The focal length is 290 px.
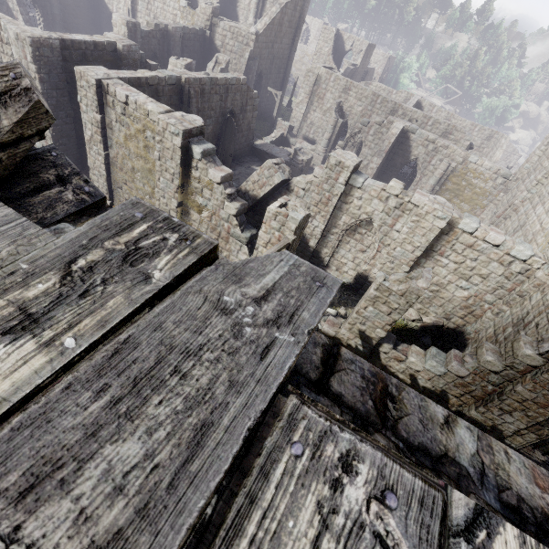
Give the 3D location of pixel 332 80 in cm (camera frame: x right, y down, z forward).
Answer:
(552, -1859, 2794)

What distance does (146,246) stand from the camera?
137 centimetres

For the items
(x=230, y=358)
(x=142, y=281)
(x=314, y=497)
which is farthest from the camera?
(x=142, y=281)

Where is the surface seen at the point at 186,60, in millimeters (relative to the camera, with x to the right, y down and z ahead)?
(-6333, -15434, 21023)

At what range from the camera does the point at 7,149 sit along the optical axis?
1.79 metres

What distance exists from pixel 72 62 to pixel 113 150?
523 cm

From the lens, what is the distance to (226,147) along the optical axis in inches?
832

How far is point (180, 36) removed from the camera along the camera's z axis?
81.8 feet

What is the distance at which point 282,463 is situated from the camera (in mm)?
884

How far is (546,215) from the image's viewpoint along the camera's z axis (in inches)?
581

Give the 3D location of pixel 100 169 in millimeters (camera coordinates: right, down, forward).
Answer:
(-8580, -5198, 14430)

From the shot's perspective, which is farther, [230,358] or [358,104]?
[358,104]

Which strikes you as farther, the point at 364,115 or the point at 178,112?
the point at 364,115

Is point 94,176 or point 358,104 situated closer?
point 94,176

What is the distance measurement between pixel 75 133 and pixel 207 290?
19706 mm

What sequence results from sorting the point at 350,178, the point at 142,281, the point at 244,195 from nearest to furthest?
the point at 142,281 → the point at 350,178 → the point at 244,195

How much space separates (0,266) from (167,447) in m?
1.04

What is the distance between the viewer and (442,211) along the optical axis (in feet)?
40.2

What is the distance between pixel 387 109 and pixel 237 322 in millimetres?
31903

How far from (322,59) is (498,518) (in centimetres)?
4867

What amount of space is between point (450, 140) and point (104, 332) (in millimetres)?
32259

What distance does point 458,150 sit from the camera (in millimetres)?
22744

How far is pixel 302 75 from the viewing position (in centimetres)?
5891
